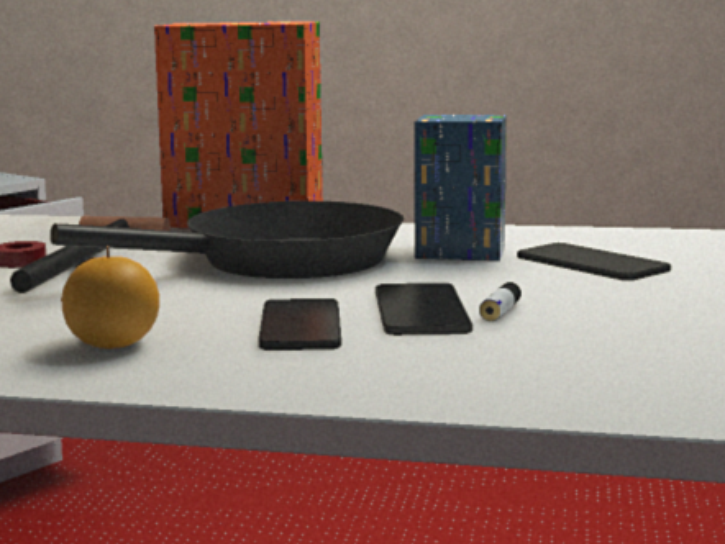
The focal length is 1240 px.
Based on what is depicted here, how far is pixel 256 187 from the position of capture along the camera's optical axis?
1518 mm

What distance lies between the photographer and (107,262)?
1.024m

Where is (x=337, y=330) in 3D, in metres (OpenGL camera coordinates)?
(-0.022, -0.050, -1.067)

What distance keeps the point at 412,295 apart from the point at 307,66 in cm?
41.3

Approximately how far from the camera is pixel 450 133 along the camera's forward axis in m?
1.336

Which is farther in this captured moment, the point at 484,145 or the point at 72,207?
the point at 72,207

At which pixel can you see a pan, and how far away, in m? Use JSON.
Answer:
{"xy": [263, 226], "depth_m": 1.466}

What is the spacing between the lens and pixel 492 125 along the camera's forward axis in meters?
1.325

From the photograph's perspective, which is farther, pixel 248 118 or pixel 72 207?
pixel 72 207

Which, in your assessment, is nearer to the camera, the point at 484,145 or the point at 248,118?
the point at 484,145

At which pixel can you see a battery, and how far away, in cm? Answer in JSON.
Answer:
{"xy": [499, 302], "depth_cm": 111.7}

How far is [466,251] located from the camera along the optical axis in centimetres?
136.2

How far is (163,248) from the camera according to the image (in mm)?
1268

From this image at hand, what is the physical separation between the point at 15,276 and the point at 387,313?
0.390 meters

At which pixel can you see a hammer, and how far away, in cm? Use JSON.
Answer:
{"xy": [74, 254], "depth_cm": 132.9}

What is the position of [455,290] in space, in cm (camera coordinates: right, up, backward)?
(8.8, -1.8, -119.8)

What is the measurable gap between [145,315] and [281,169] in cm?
51.5

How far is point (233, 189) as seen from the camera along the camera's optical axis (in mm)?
1528

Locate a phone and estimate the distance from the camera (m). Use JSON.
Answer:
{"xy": [422, 308], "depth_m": 1.134}

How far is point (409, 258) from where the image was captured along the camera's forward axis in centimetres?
137.9

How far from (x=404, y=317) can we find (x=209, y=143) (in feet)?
1.688
